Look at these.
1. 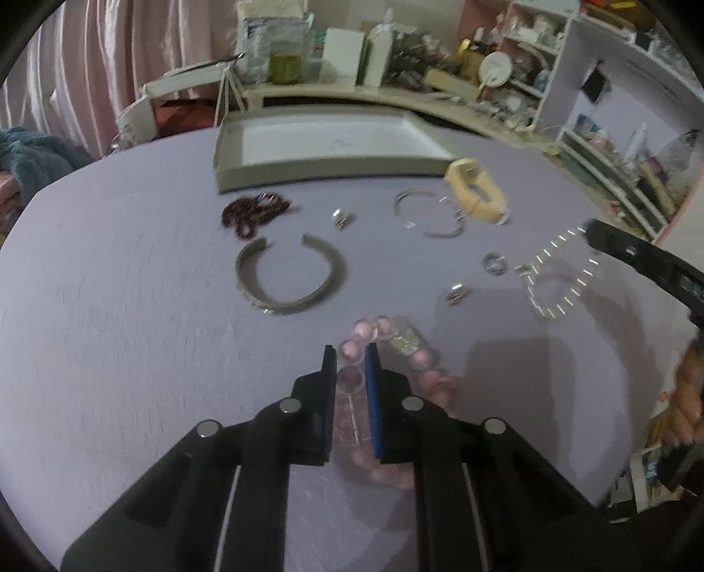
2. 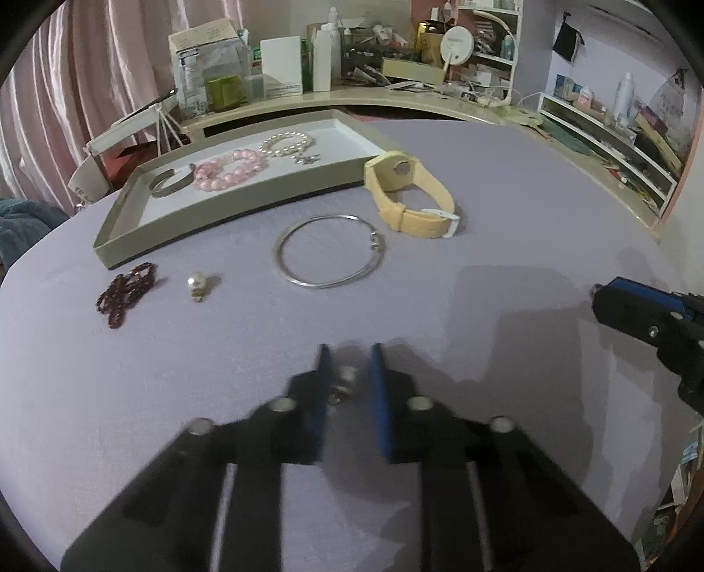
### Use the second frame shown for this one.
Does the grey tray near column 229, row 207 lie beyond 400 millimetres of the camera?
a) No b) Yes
a

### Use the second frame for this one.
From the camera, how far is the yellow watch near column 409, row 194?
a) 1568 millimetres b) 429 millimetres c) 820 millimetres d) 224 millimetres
d

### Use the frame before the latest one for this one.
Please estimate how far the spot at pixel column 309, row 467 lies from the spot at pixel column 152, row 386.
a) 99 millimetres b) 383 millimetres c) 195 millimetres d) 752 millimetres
a

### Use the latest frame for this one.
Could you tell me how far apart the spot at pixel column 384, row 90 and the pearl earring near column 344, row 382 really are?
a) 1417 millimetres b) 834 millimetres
b

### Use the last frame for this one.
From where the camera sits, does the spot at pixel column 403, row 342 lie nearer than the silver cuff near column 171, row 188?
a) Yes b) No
a

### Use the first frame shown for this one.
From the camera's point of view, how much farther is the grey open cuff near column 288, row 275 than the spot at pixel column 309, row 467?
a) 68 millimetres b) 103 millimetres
a

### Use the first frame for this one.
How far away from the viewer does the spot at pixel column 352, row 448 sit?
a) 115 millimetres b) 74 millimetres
a

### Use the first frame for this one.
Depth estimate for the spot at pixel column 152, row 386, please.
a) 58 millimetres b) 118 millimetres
b

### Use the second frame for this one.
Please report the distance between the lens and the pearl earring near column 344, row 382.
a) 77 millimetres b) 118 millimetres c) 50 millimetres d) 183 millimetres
b

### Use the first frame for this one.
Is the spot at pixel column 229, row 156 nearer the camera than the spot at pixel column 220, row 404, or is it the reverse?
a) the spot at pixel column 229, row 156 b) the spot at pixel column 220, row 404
b

